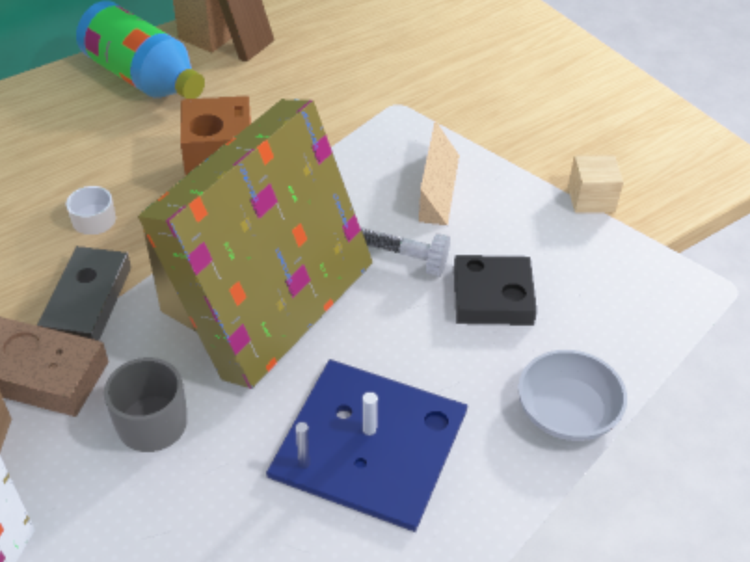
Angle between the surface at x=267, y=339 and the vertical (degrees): 22
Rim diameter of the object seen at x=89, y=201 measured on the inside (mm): 38
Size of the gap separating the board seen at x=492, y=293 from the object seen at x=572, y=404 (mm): 49
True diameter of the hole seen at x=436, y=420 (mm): 20
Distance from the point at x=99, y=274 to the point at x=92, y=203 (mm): 115
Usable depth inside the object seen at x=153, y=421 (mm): 45
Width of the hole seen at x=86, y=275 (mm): 19
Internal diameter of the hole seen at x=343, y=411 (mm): 14
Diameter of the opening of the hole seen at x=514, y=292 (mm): 22
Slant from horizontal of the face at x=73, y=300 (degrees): 0
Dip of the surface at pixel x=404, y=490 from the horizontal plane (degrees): 0
